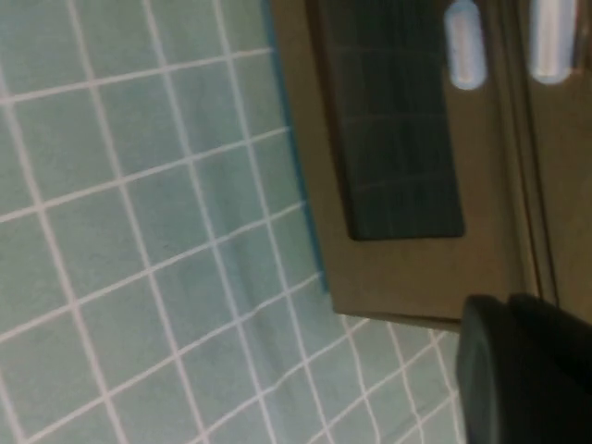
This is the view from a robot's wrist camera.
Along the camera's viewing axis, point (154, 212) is 29.9 cm out.
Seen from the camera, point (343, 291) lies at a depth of 35.4 cm.
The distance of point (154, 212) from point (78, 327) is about 7.0 cm.
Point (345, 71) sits 31.7 cm from the camera.
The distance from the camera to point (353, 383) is 38.7 cm.
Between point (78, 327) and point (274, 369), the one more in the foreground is point (78, 327).
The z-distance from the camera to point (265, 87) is 34.4 cm.
